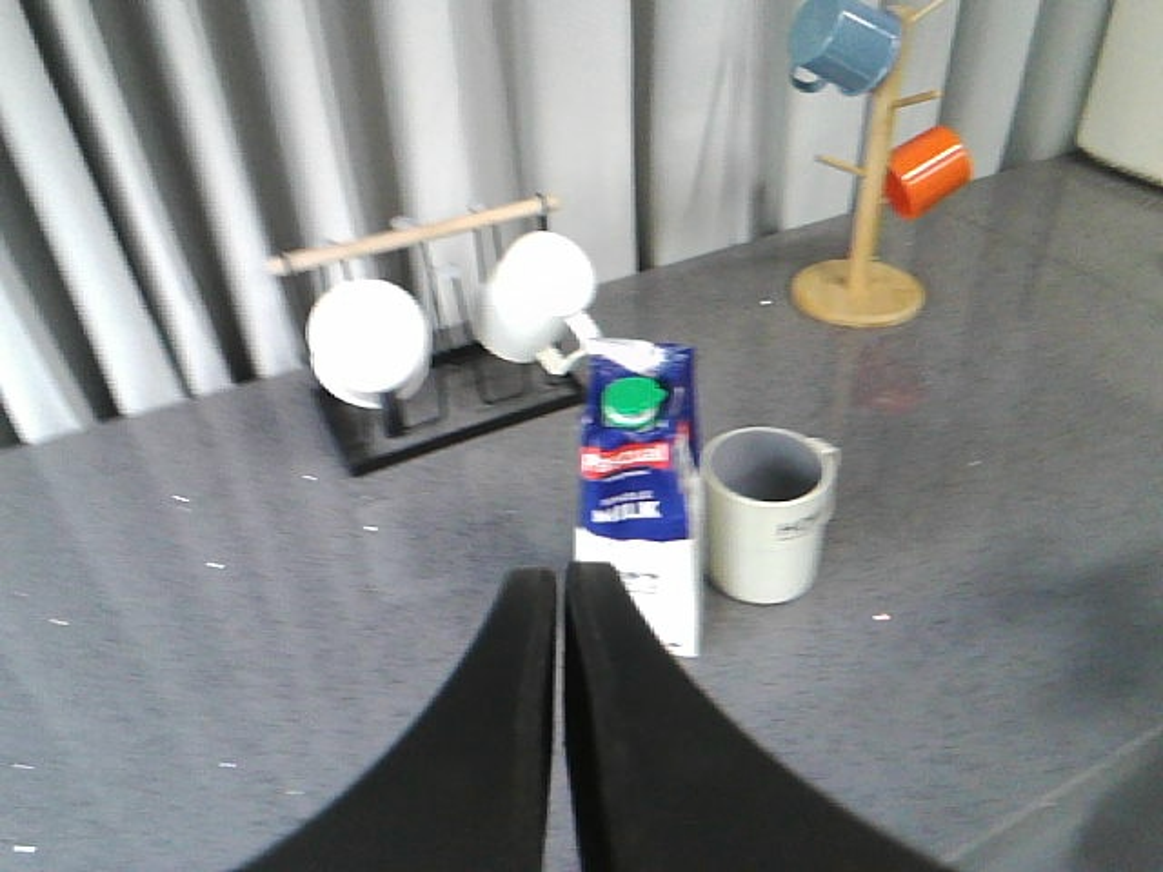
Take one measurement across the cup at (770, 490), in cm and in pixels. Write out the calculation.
Physical size ≈ 12.1 cm
Endpoints: (770, 427), (770, 602)
Apparent size = 602 − 427 = 175 px
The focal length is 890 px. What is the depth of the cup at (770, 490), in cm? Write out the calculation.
Depth = focal length × physical size / apparent size = 890 × 12.1 / 175 = 61.5 cm
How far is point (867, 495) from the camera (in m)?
0.71
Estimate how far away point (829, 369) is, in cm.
85.7
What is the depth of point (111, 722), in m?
0.57
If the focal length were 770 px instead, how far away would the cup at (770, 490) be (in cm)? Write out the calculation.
Depth = focal length × physical size / apparent size = 770 × 12.1 / 175 = 53.2 cm
